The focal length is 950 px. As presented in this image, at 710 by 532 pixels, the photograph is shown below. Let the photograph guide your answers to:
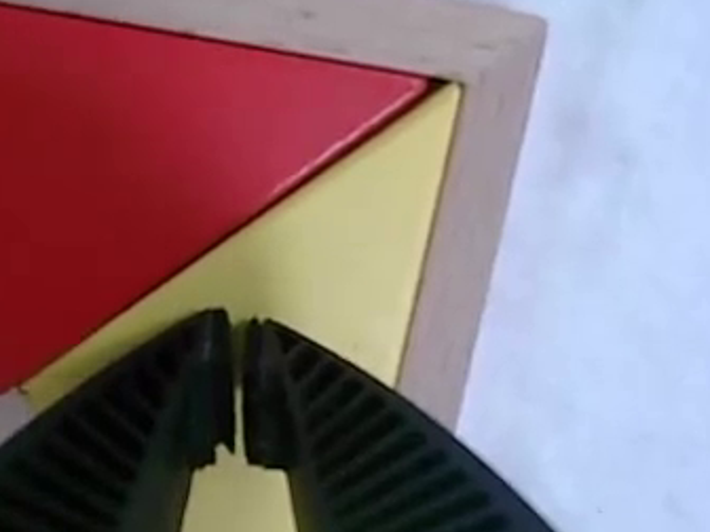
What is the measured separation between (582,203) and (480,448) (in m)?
0.039

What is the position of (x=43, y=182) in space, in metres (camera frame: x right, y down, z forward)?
(-0.040, -0.011, 0.118)

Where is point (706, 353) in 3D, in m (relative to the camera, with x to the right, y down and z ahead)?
(0.052, 0.013, 0.147)

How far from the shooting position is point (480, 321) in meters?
0.139

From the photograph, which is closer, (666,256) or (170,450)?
(170,450)

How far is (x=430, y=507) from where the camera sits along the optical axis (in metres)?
0.094

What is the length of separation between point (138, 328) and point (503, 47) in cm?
6.1

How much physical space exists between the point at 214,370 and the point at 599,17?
7.0 cm

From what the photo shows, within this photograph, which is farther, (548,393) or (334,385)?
(548,393)

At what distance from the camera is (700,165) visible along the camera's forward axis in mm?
139

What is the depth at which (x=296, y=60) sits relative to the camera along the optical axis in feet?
0.395

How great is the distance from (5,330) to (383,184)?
0.175ft

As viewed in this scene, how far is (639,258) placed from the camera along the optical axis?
0.141 meters

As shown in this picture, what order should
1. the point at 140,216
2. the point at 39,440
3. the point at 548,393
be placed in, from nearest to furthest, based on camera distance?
the point at 39,440 → the point at 140,216 → the point at 548,393

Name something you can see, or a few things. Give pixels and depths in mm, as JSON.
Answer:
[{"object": "square wooden tray", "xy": [478, 210], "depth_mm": 131}, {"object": "yellow triangle", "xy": [332, 262], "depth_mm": 130}, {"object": "red triangle", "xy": [34, 167], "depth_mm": 118}]

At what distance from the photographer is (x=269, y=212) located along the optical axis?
12.6 centimetres

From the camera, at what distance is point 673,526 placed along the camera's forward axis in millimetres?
153

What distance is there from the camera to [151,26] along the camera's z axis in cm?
11.6
